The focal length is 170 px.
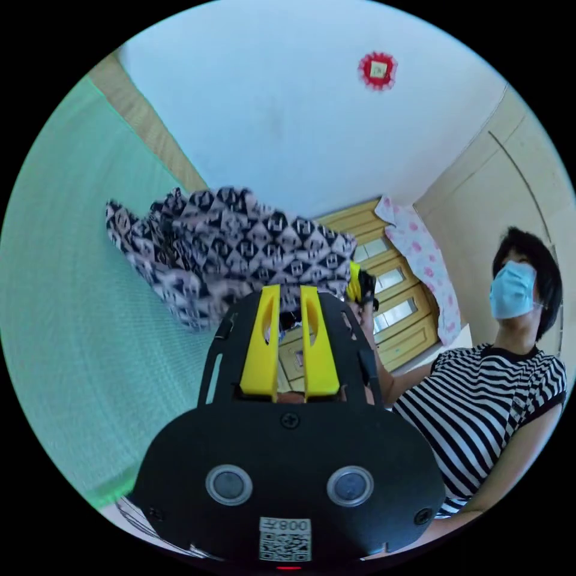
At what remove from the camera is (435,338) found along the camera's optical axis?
1.741m

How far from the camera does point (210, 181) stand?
2.951 ft

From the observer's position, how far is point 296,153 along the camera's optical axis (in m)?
0.965

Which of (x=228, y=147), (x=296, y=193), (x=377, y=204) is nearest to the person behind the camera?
(x=228, y=147)

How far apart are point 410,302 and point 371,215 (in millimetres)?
1245

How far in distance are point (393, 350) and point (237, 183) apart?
2314 millimetres

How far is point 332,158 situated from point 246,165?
2.341 feet

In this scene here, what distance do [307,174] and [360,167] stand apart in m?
0.591

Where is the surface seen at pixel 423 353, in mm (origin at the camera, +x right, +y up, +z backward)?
(1716, -782, -1732)

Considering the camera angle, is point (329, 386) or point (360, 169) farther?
point (360, 169)

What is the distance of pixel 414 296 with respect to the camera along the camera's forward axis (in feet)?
6.060

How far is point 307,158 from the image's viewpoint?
40.86 inches

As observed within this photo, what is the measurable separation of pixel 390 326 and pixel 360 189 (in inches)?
66.50

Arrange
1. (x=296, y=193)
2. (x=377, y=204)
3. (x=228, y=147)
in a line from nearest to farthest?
(x=228, y=147) → (x=296, y=193) → (x=377, y=204)

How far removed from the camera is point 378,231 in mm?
1906

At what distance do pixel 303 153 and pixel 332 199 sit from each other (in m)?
0.832

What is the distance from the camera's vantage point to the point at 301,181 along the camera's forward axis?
128.6 centimetres

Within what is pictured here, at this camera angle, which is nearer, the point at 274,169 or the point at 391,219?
the point at 274,169

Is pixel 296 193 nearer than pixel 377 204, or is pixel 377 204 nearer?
pixel 296 193

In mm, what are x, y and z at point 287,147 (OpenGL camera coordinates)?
(-39, 982, -886)

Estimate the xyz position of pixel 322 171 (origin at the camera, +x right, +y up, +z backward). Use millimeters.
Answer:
(259, 1068, -1235)

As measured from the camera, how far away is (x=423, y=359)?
1642 millimetres

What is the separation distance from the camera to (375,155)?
1171 mm
